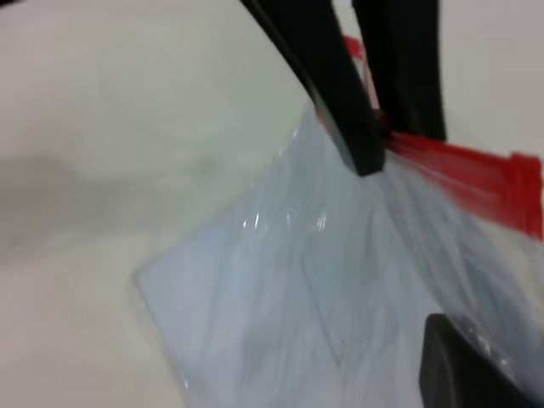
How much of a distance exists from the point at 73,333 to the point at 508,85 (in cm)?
37.5

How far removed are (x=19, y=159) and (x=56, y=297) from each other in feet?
0.551

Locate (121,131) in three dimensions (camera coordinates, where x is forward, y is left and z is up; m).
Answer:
(0.471, 0.133, 0.070)

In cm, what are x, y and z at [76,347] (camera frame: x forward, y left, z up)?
(34.6, 12.7, -9.2)

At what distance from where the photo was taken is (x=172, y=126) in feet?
1.507

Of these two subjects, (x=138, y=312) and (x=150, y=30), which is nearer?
(x=138, y=312)

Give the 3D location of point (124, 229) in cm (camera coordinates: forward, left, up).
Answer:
(39.8, 11.0, -1.6)

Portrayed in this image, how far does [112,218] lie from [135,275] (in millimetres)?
60

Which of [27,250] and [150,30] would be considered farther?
[150,30]

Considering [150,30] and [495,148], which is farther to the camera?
[150,30]

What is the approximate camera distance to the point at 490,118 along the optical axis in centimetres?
39.4

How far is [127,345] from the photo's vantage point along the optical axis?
1.114 feet

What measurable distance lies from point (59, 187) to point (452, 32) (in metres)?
0.369

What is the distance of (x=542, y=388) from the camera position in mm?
104

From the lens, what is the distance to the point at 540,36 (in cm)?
44.3

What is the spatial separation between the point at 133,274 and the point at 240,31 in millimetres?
282

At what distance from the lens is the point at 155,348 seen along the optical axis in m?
0.331

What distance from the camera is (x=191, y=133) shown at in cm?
44.8

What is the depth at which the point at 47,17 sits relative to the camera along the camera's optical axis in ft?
2.043

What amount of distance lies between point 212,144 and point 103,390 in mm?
208

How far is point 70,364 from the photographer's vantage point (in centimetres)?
34.0
